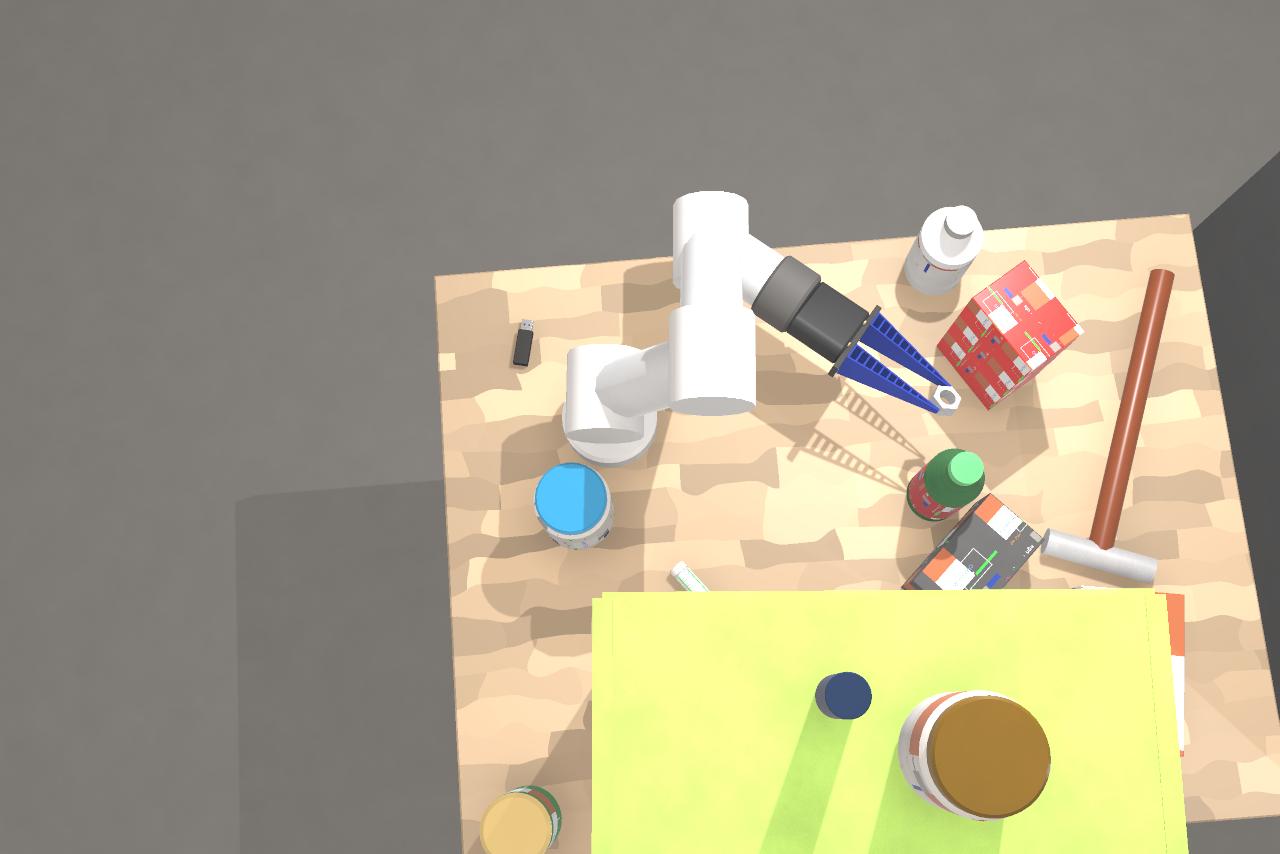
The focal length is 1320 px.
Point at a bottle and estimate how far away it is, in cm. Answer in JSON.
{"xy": [943, 250], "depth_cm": 131.0}
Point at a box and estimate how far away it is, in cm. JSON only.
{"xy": [978, 551], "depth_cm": 129.1}
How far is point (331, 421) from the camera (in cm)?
204.4
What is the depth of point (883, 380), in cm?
126.5
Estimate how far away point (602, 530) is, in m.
1.310
